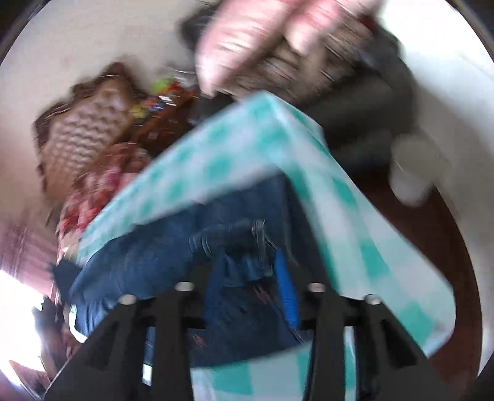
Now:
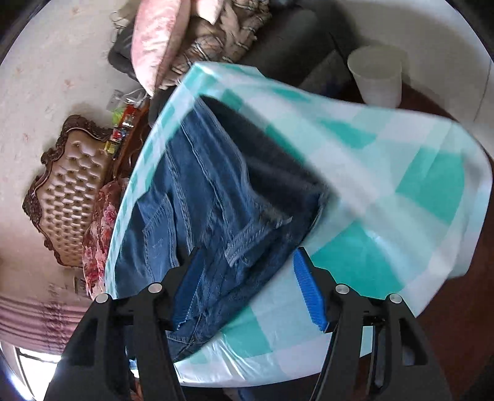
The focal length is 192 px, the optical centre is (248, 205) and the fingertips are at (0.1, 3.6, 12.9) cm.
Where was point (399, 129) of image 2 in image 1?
[410, 276]
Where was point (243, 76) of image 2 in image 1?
[311, 142]
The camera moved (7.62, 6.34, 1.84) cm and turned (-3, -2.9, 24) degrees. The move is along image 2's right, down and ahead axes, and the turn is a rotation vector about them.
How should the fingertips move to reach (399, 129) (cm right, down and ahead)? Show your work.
In image 1: (410, 276)
Lens distortion: too large to triangulate
Depth: about 13.5 cm
Right of the camera: about 15.1 cm
Down from the camera: about -7.5 cm
From the fingertips = (right, down, depth) - fingertips = (15.1, -7.5, 13.5) - (0.1, 3.6, 12.9) = (15.0, -11.1, 0.6) cm
Would closing now pinch that exact spot? no
